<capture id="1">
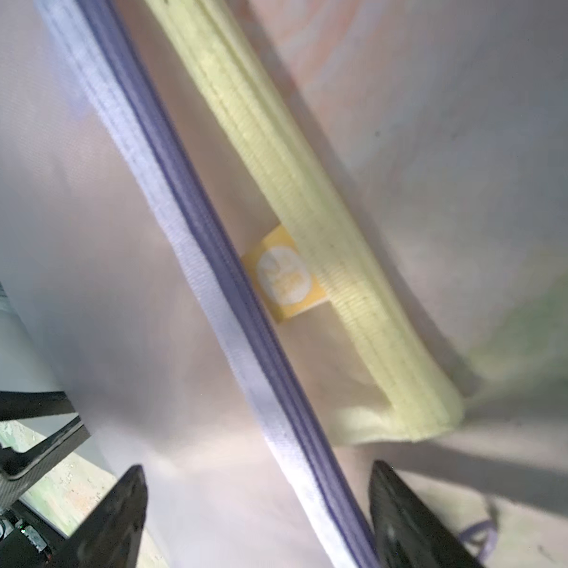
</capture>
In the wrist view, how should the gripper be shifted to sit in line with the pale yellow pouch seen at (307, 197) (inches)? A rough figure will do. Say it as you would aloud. Right by zero inches; up by three inches
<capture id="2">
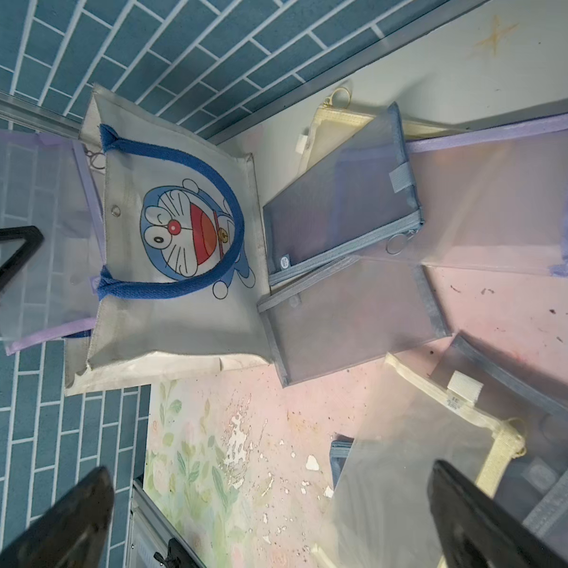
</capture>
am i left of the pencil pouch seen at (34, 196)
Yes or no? No
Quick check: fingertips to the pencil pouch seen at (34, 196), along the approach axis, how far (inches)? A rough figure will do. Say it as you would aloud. Ten inches
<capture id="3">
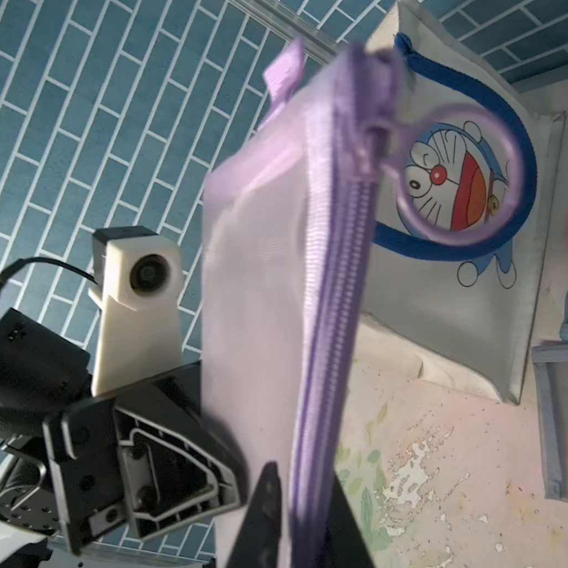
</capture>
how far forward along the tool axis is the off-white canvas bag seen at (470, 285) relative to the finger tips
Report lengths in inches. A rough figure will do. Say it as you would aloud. Nine inches
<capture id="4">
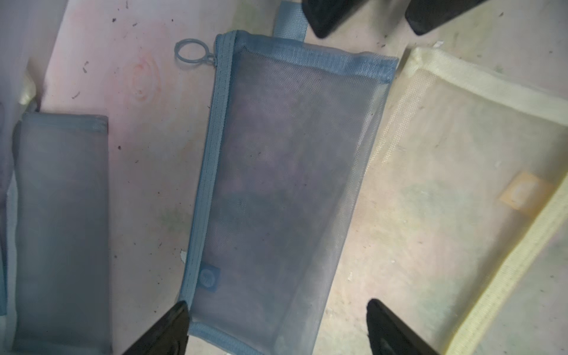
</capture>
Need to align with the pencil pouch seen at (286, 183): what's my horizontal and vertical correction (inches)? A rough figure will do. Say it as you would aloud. Right by zero inches; up by one inch
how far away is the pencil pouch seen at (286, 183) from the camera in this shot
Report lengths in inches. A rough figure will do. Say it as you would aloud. Six inches
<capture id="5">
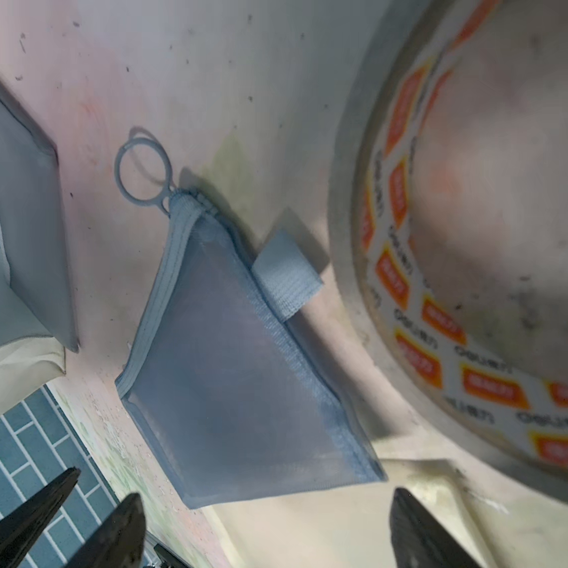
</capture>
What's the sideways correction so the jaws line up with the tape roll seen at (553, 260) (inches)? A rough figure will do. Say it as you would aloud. Right by two inches
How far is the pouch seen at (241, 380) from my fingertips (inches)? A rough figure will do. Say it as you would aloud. Three inches
